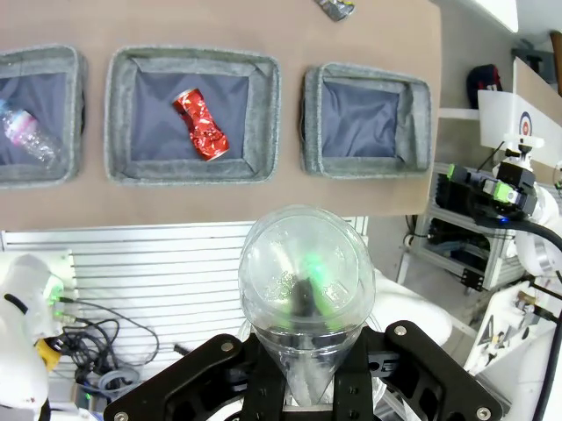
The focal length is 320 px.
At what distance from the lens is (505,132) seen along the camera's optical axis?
4.062ft

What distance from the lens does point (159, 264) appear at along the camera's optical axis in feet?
2.372

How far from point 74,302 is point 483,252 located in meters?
2.054

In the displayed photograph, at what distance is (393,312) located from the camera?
561mm

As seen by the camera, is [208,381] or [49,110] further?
[49,110]

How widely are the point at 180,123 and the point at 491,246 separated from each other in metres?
1.609

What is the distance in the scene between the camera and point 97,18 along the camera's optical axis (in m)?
0.417

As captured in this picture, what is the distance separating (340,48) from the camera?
23.98 inches

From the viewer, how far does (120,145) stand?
0.490 m

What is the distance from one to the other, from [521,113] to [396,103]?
109.9 cm

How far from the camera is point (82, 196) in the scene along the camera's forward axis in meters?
0.496

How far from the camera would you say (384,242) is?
1.923 metres

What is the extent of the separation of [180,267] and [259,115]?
416 mm

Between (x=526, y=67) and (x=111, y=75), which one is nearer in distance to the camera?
(x=111, y=75)

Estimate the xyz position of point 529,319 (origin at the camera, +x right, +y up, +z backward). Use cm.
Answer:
(147.7, -62.6, -142.5)

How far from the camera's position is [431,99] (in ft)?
2.089

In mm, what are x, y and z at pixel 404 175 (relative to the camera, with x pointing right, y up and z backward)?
(260, 85, -649)

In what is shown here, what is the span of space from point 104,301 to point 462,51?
2.536 metres

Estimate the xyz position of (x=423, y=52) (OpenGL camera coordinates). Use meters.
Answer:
(0.361, 0.423, -0.692)

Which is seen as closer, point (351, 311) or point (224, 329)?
point (351, 311)

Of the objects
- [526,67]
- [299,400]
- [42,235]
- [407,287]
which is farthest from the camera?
[407,287]

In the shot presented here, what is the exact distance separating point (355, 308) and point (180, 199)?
521 mm

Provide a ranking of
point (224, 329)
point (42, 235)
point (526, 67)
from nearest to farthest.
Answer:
point (42, 235) → point (224, 329) → point (526, 67)
